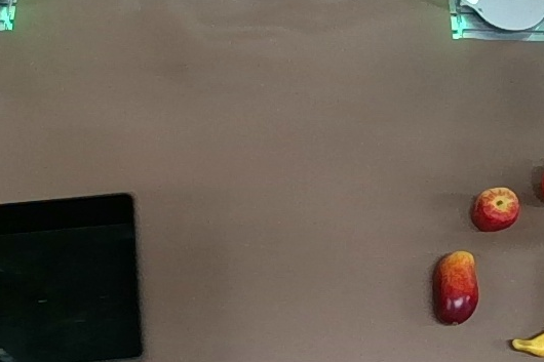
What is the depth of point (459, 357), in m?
1.057
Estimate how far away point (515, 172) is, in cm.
116.4
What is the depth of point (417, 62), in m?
1.235
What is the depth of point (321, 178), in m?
1.159
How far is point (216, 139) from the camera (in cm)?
118.5
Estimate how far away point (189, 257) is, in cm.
111.3
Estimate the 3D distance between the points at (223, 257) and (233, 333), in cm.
12.9
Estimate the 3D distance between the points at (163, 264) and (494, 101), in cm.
66.3
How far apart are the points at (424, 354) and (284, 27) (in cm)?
64.8
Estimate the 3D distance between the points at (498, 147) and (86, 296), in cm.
75.2
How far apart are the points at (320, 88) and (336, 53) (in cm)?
8.2
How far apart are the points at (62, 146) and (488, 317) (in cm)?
77.7
